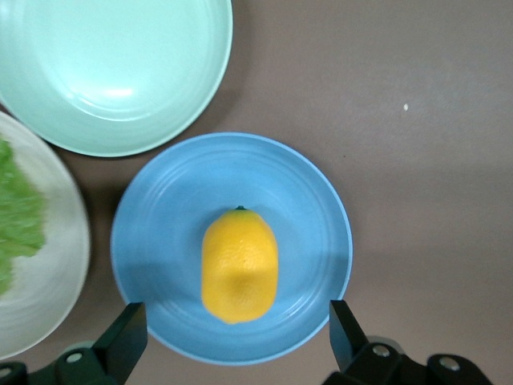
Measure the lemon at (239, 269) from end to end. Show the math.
Physical size ≈ 8.6 cm
Edges: (239, 206), (239, 322)
Size in the image = 322 - 206 = 116 px
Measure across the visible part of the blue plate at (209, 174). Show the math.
Physical size ≈ 19.7 cm
Edges: (159, 154), (305, 341)
Size in the image = √((305 - 159)² + (341 - 154)²) = 237 px
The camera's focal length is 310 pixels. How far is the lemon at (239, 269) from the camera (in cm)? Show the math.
Depth = focal length · physical size / size in the image = 310 · 8.6 / 116 = 23.0 cm
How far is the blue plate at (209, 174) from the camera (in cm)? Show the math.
Depth = focal length · physical size / size in the image = 310 · 19.7 / 237 = 25.8 cm
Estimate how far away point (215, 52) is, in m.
0.233
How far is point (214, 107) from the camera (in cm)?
26.3
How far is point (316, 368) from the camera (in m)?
0.298
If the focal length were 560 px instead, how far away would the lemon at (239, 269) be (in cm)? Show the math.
Depth = focal length · physical size / size in the image = 560 · 8.6 / 116 = 41.5 cm
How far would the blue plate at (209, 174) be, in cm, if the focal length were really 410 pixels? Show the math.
Depth = focal length · physical size / size in the image = 410 · 19.7 / 237 = 34.1 cm
